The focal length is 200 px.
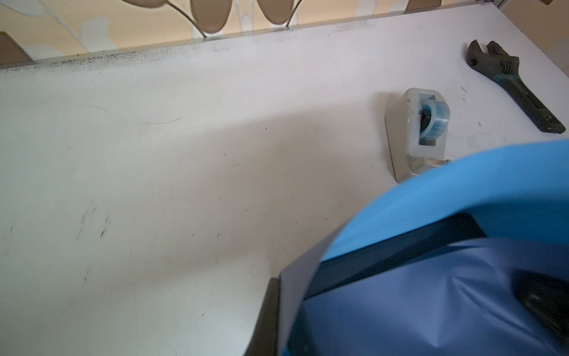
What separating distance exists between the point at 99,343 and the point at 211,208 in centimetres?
15.2

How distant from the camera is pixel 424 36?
0.390 m

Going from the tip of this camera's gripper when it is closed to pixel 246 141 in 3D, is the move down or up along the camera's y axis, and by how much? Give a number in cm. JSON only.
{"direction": "up", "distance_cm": 9.8}

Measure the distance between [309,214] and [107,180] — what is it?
0.832 ft

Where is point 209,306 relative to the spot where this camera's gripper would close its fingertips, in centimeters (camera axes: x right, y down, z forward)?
(-7.7, 7.3, 11.0)

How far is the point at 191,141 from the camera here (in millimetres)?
272

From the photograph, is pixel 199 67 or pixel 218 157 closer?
pixel 218 157

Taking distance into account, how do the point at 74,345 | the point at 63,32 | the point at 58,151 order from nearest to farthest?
the point at 74,345
the point at 58,151
the point at 63,32

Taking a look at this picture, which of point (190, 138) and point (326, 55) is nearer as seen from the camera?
point (190, 138)

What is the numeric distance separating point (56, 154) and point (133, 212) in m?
0.135

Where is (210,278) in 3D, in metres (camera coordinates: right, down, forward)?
(-0.080, 0.101, 0.213)

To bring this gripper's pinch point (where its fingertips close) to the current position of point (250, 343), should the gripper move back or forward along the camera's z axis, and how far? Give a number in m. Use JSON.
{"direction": "back", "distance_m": 0.034}

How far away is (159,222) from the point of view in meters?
0.231

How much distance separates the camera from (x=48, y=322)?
0.626ft

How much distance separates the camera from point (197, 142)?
10.71 inches

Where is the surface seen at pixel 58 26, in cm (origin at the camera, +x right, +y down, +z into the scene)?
(-34.5, -21.6, 30.3)

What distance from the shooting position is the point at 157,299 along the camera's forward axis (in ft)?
0.667

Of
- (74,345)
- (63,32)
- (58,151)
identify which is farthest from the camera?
(63,32)

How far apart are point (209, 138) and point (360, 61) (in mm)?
286

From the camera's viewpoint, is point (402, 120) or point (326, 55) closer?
point (402, 120)

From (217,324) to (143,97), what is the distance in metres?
0.302

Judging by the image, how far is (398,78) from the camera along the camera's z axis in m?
0.342

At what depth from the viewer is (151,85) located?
0.304 m

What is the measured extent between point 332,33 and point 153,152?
14.33 inches

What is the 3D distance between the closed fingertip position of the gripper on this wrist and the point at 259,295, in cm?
13.6

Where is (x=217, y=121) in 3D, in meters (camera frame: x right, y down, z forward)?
(-0.096, -0.076, 0.287)

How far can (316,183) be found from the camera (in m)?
0.260
